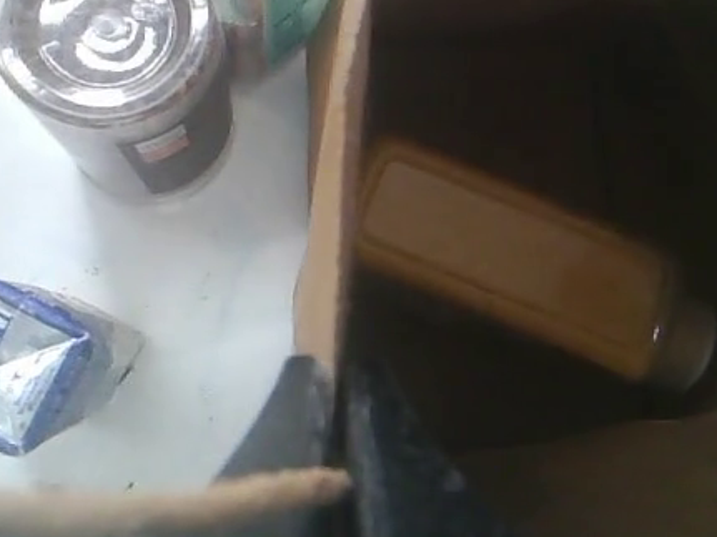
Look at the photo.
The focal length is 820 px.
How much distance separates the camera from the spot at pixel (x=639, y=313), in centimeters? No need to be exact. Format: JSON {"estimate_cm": 31}
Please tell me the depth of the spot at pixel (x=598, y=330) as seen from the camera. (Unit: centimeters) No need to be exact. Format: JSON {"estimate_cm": 31}
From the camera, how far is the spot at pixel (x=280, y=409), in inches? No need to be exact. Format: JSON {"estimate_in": 4}
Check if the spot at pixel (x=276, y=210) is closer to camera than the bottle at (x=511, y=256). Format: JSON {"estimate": false}
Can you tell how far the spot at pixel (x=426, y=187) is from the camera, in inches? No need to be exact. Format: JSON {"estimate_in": 12}
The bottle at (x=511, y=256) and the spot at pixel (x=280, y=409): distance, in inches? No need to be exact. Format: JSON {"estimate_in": 8}
